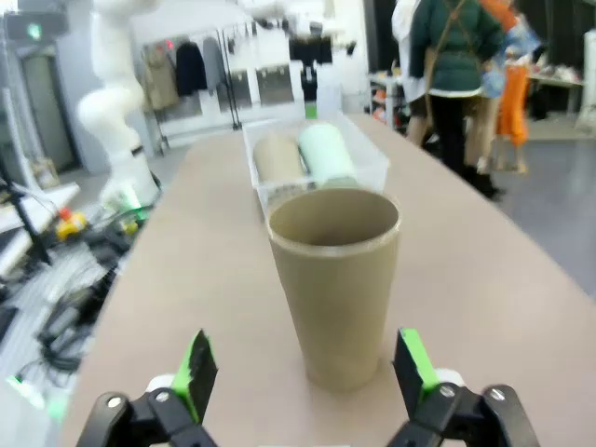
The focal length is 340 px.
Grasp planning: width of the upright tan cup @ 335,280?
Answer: 7.1 centimeters.
